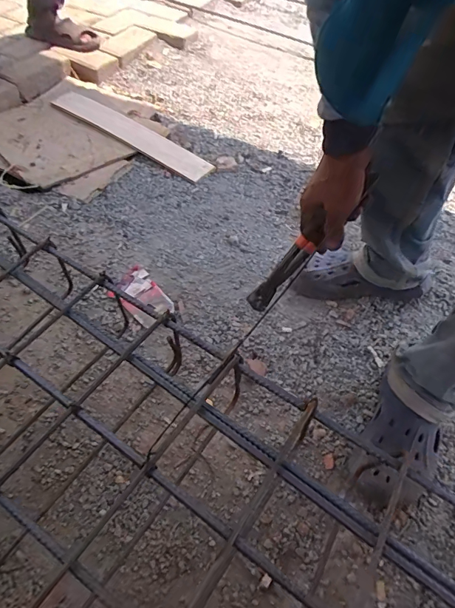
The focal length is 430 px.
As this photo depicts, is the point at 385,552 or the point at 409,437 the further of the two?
the point at 409,437

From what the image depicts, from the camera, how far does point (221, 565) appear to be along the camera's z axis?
1.858 feet

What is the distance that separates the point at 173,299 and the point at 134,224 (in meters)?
0.235

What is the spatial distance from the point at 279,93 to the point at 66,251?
0.866 meters

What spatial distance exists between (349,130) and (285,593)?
564 millimetres

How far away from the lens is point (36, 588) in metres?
0.543

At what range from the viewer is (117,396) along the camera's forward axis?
709mm

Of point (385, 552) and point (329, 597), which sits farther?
point (329, 597)

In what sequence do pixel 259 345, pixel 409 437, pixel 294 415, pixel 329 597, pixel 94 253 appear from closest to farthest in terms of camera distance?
1. pixel 329 597
2. pixel 409 437
3. pixel 294 415
4. pixel 259 345
5. pixel 94 253

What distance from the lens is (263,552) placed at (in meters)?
0.576

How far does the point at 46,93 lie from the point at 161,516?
4.053 ft

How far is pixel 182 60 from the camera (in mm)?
1470

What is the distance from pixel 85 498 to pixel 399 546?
42.2 cm

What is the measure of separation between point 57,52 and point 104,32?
20.6 centimetres

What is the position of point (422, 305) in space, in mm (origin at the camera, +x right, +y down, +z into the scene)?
(387, 4, 851)

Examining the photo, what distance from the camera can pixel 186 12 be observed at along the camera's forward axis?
1623mm

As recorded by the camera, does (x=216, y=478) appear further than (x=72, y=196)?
No

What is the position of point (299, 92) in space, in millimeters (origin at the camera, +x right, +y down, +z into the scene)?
(224, -655, 1335)

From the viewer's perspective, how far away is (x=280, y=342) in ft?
2.561

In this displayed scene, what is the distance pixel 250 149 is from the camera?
3.800 feet

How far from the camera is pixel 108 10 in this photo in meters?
1.616

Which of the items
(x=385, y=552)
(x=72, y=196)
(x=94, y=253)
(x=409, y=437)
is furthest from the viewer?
(x=72, y=196)

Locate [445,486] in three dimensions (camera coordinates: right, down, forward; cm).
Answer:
(32.2, 26.8, 63.3)
